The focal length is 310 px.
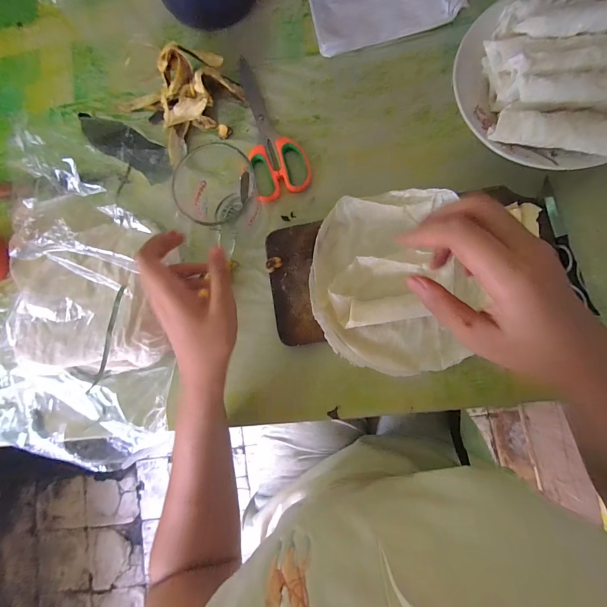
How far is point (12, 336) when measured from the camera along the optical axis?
341 mm

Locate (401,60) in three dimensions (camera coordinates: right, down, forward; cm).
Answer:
(11.8, -29.2, 37.5)

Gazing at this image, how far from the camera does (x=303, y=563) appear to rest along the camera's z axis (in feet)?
0.713

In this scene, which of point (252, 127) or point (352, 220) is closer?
point (352, 220)

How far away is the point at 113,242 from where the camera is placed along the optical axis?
408mm

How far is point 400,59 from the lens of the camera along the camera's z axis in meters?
0.375

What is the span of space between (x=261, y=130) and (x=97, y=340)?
1.022 ft

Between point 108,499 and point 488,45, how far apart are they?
1.565 meters

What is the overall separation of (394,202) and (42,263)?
40.8 cm

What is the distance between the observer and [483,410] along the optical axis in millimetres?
1019

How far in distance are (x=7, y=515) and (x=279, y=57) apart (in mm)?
1835

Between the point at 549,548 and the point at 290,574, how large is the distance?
0.532ft

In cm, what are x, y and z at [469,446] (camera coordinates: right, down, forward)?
(24.3, 21.0, 45.7)

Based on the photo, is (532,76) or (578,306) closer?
(578,306)

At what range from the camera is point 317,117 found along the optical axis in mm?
385

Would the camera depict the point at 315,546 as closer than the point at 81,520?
Yes

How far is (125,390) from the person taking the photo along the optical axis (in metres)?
0.367

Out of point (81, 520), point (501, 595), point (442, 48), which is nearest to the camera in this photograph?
point (501, 595)

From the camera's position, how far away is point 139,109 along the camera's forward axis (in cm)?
41.6

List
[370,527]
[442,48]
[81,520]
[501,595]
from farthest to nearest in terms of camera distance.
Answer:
[81,520]
[442,48]
[370,527]
[501,595]

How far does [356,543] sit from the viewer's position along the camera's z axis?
0.731 ft

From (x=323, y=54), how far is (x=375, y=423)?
0.527 metres

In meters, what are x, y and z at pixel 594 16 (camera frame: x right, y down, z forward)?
(0.289, -0.284, 0.309)
